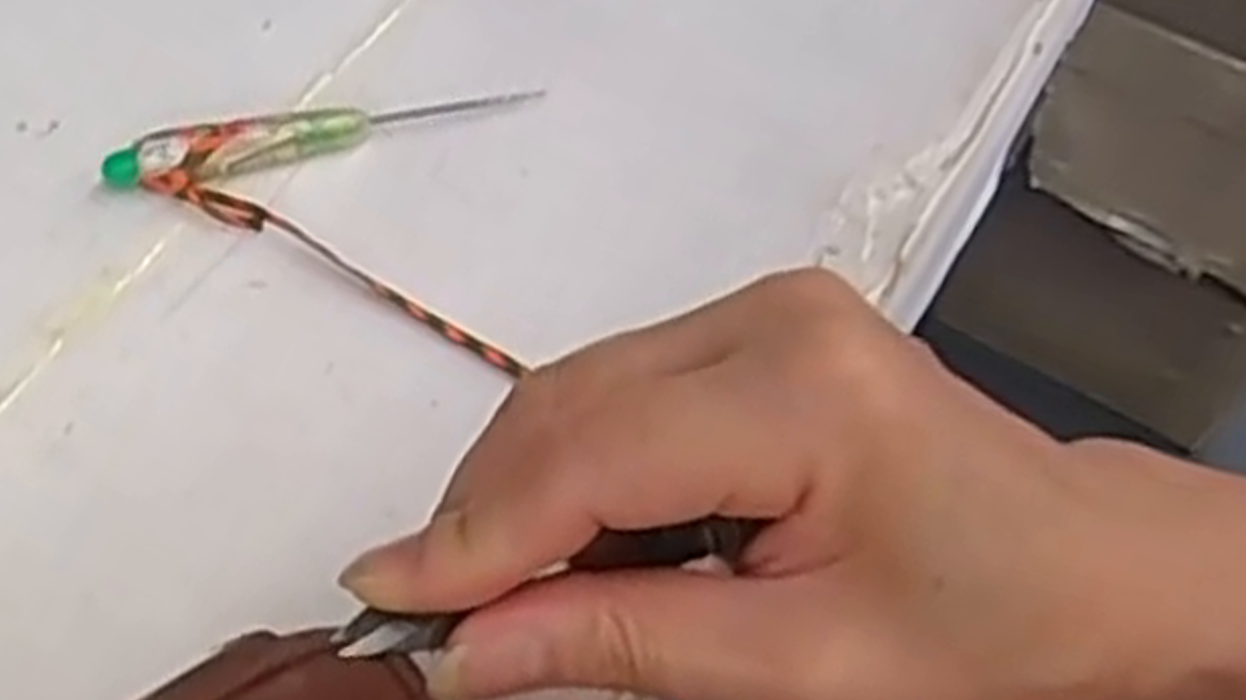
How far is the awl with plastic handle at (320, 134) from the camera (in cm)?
39.8
